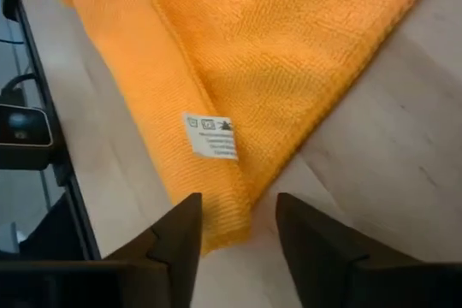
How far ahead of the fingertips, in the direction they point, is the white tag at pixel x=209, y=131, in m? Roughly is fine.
About 0.02 metres, forward only.
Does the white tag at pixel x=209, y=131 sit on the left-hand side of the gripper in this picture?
yes
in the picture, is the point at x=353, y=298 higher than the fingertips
No.
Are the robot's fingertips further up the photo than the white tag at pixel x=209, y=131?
No.
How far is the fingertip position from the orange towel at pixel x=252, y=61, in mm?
It measures 57 millimetres.
